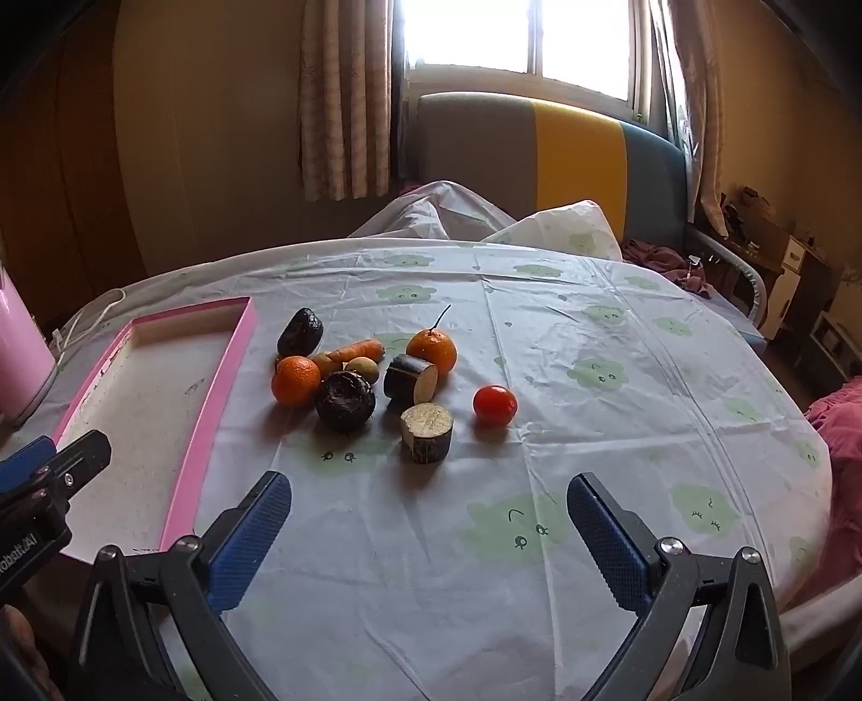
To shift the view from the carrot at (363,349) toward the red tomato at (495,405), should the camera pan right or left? right
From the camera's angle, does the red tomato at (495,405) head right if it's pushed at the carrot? no
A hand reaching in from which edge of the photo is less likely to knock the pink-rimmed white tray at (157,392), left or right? right
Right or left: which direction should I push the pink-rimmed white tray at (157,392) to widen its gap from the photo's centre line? left
